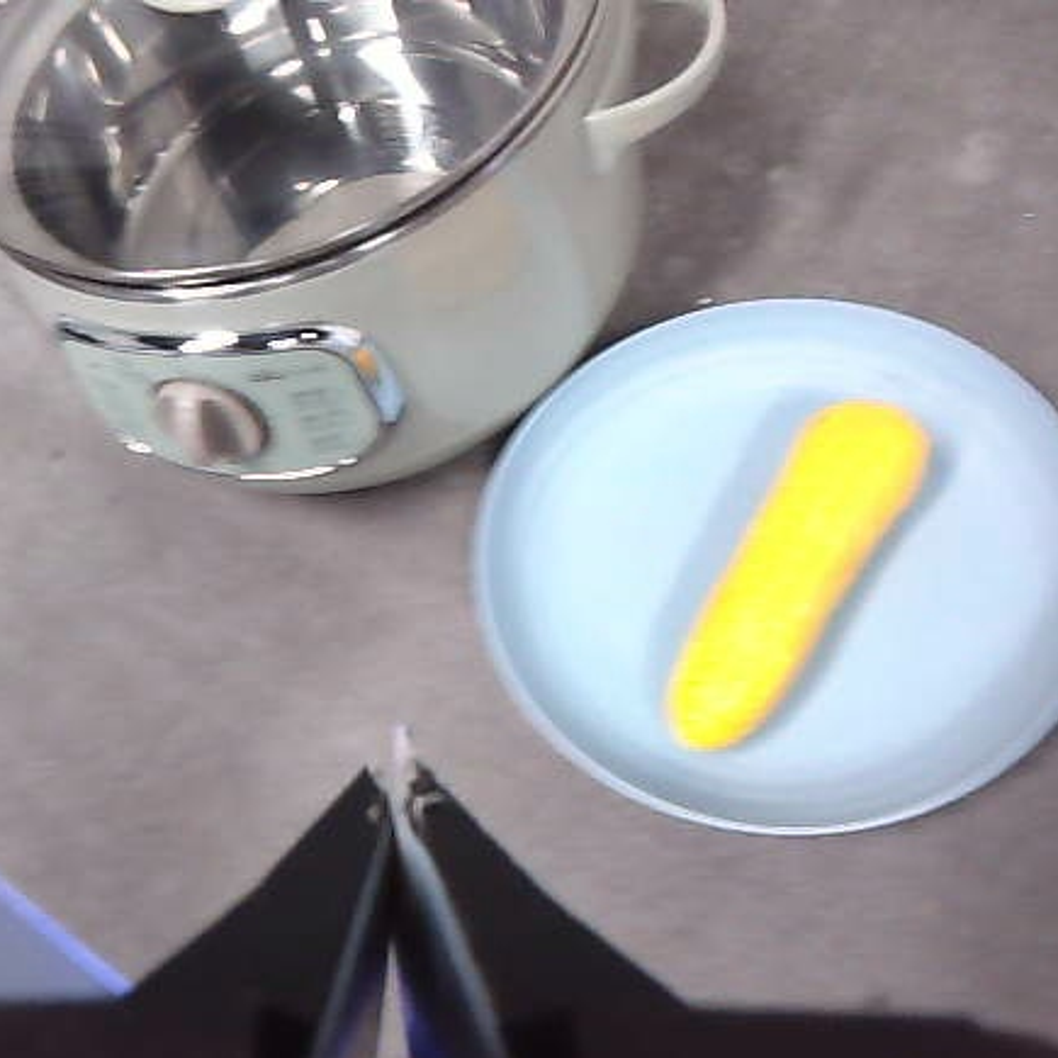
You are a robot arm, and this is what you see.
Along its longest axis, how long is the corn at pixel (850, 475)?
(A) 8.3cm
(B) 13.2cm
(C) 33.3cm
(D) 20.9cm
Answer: (B)
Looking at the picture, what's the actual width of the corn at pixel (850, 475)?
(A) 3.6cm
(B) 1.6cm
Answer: (A)
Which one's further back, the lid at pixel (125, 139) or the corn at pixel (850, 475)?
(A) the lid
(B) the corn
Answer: (A)
